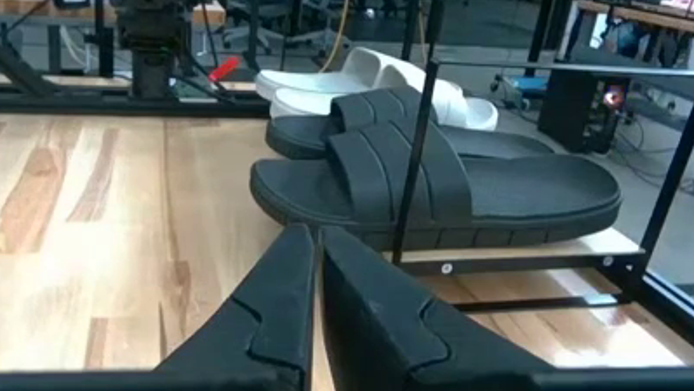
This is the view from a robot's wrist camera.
1. Determine whether the point at x=16, y=261 is located at a distance greater than 80 cm from the camera. Yes or no?
No
2. Determine whether the point at x=460, y=192 is located at a distance greater than 20 cm from the camera. Yes or no?
Yes
3. Determine whether the point at x=520, y=7 is located at a distance greater than 200 cm from the camera. Yes or no?
Yes
4. Determine whether the point at x=500, y=223 is located at a distance greater than 68 cm from the camera. Yes or no?
No
5. Determine whether the point at x=364, y=280 is located at a distance greater than 10 cm from the camera. Yes or no?
No
